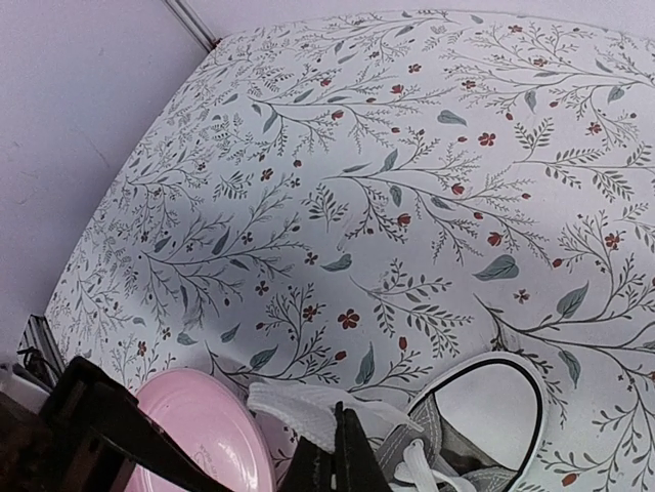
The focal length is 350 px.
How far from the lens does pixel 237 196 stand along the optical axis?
0.389 metres

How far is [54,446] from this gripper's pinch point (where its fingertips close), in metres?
0.115

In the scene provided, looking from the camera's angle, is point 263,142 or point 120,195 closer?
point 263,142

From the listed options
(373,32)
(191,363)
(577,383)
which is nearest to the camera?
(577,383)

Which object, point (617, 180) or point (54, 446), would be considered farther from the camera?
point (617, 180)

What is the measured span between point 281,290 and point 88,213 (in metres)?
0.570

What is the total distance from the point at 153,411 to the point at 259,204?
24.4 cm

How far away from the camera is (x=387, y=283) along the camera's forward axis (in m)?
0.269

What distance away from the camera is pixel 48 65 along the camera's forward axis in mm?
446

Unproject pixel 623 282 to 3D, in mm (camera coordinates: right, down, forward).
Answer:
(211, 27, 187)

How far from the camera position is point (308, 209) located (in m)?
0.335

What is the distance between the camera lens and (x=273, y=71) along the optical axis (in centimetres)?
48.9

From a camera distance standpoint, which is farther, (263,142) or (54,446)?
(263,142)

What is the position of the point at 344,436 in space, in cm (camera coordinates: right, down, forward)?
(0.4, 4.6, 7.6)

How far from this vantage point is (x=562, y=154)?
24.7 centimetres

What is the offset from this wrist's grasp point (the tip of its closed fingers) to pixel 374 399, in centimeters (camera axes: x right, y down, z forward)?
(3.1, 6.0, 14.1)

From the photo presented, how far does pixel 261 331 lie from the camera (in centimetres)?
29.8

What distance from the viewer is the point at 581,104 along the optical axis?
0.255m

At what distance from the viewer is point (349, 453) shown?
0.068 meters

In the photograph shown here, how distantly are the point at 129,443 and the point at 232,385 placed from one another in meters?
0.182

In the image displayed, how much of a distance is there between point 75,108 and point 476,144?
0.696 meters

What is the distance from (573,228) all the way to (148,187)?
552 mm

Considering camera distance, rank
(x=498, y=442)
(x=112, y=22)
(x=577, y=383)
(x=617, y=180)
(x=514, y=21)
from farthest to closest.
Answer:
(x=112, y=22) > (x=514, y=21) > (x=617, y=180) > (x=577, y=383) > (x=498, y=442)

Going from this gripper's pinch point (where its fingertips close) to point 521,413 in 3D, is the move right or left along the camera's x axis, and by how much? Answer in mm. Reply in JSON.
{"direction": "right", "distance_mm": 104}

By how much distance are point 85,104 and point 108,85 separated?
2.49 inches

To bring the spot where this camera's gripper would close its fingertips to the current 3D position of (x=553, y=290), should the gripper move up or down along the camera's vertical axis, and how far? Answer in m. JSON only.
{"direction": "up", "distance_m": 0.019}

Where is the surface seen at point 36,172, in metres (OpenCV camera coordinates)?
(-0.563, -0.137, 0.498)
